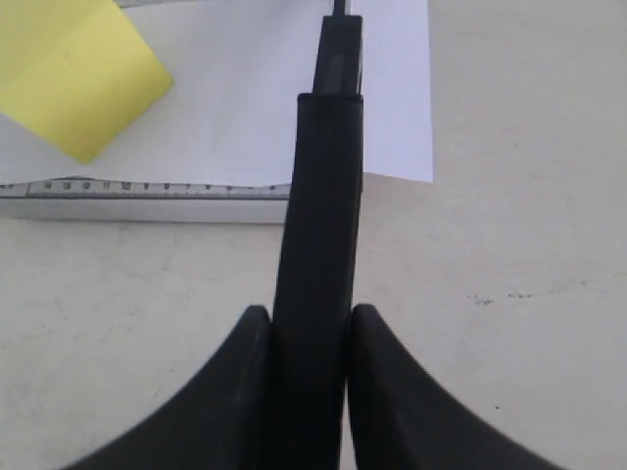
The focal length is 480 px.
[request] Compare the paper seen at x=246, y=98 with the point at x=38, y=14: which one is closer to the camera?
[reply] The point at x=38, y=14
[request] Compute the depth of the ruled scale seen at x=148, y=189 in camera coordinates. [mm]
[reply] Approximately 225 millimeters
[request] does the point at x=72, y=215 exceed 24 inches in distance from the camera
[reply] No
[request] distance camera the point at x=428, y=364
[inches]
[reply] Approximately 8.6 inches
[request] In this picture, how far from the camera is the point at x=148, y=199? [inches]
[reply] Approximately 8.8 inches
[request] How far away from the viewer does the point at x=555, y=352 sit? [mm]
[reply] Approximately 212 millimeters
